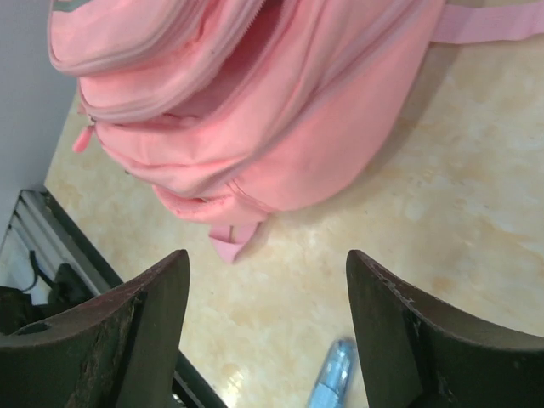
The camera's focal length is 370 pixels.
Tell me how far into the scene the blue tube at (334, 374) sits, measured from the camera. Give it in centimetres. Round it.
Around 28 cm.
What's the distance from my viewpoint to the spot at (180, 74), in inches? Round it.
Around 8 in.
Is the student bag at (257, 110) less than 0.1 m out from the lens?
No.
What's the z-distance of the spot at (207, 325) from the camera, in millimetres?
Around 372 mm.
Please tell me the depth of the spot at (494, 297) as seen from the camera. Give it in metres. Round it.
Around 0.23 m.
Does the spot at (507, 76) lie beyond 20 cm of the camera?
Yes.
